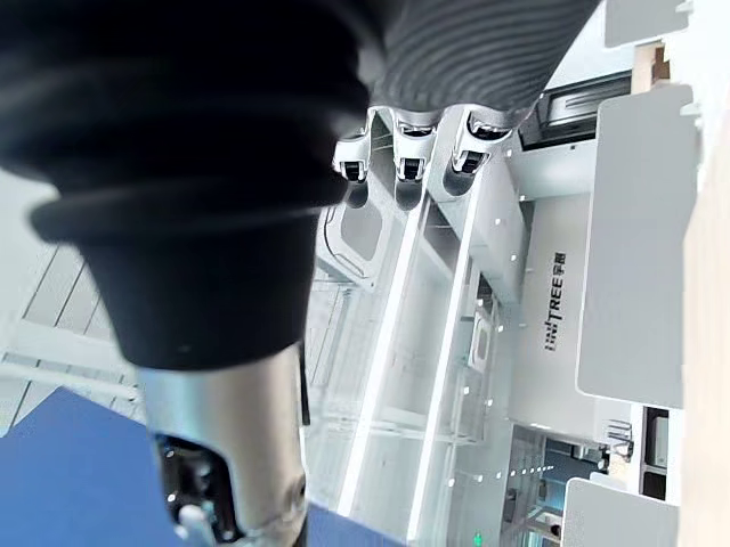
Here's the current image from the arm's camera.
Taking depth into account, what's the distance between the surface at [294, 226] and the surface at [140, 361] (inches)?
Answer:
2.2in
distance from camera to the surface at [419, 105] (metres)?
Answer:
0.129m
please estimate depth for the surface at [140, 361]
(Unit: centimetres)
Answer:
8.5cm
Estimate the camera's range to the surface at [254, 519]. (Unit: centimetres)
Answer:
8.6cm
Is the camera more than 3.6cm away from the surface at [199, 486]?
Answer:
yes
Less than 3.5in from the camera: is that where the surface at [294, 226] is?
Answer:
yes
